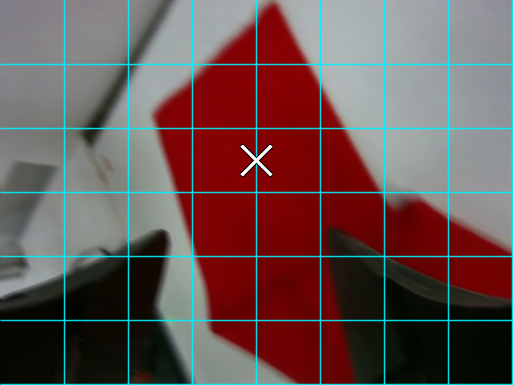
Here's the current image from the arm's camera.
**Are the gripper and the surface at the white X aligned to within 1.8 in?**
No

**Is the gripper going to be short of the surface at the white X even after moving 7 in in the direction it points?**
No

